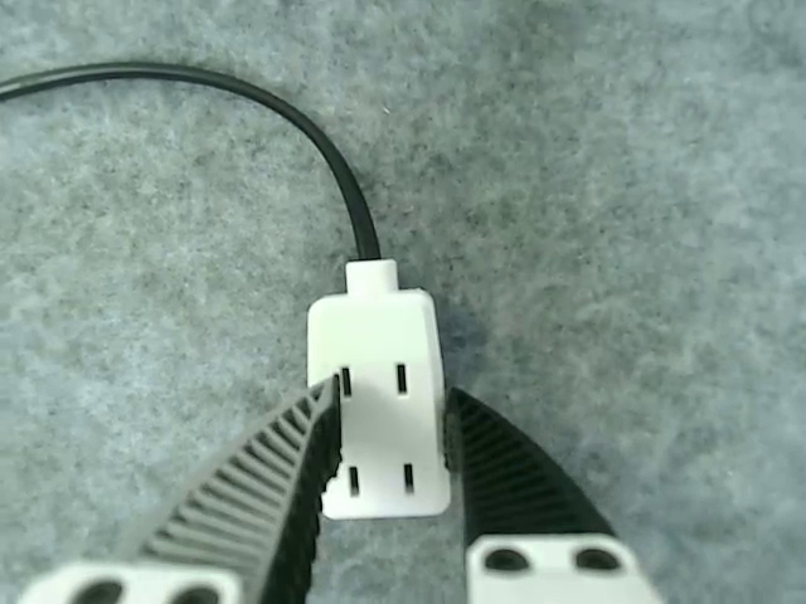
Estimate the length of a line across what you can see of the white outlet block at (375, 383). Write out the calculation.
Physical size ≈ 5.5 cm
Edge pixels: (368, 261), (384, 516)
Size in pixels = sqrt((384 - 368)^2 + (516 - 261)^2) = 256 px
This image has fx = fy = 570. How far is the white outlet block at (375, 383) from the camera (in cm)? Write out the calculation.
Depth = focal length * physical size / size in pixels = 570 * 5.5 / 256 = 12.2 cm
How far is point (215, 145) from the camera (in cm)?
13.4
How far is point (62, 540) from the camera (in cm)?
13.8
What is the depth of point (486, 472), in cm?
9.6
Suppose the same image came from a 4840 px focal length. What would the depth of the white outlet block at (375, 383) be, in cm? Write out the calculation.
Depth = focal length * physical size / size in pixels = 4840 * 5.5 / 256 = 104.0 cm
